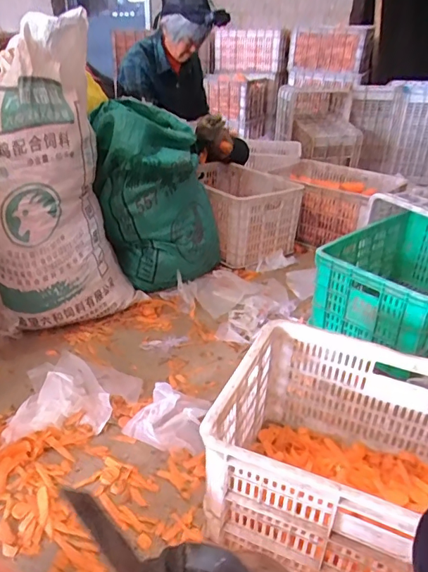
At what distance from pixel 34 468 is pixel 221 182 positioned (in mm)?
1523

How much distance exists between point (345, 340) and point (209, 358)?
1.509 feet

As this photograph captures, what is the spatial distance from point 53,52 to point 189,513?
1.079 metres

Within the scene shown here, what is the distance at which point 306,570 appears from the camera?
0.675 meters

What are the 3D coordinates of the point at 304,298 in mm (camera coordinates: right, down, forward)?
(299, 42, 1494)

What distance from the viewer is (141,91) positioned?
5.626 ft

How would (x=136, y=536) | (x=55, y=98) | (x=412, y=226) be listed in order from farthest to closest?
1. (x=412, y=226)
2. (x=55, y=98)
3. (x=136, y=536)

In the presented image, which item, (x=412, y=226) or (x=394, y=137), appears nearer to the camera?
(x=412, y=226)

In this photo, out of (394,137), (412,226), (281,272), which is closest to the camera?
(412,226)

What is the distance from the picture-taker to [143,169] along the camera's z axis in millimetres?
1284

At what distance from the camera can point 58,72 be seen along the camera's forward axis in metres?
1.124

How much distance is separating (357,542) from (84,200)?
105.0 cm

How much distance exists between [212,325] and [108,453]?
538mm

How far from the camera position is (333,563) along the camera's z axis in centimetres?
66.1

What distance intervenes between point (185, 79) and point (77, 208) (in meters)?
0.900

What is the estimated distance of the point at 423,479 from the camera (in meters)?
0.841

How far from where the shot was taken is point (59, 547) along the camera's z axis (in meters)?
0.757

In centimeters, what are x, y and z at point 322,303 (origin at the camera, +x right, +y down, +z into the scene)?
(30.3, 5.1, 126.8)

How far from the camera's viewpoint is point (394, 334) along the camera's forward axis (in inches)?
44.23

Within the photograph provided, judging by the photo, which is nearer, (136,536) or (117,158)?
(136,536)

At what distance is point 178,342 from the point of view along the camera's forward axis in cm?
126.8

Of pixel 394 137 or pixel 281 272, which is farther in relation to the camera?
pixel 394 137

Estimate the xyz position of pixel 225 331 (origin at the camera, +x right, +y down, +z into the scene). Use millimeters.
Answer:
(34, 135, 1323)
